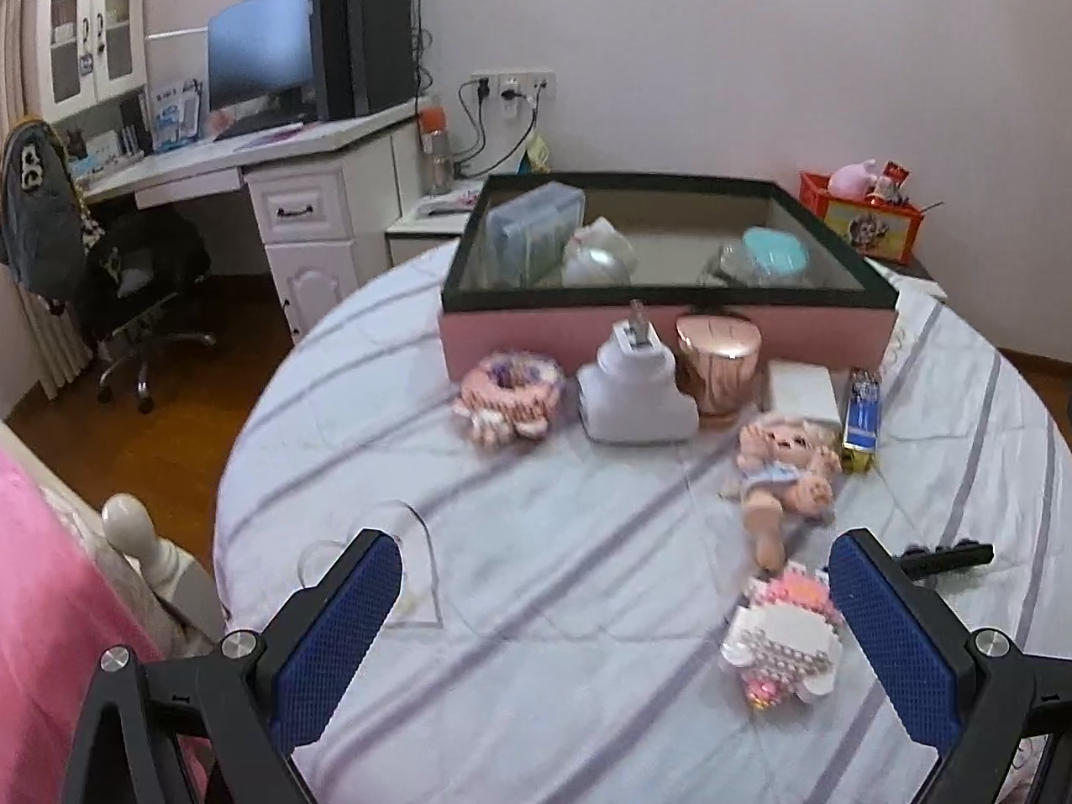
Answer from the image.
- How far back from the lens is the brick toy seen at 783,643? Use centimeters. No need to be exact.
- 15cm
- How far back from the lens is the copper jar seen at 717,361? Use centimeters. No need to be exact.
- 25cm
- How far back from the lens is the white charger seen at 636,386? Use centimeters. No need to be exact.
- 25cm
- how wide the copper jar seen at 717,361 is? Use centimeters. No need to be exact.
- 4cm
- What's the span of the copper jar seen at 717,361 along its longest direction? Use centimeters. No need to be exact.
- 5cm
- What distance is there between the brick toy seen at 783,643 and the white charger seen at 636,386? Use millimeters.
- 135mm
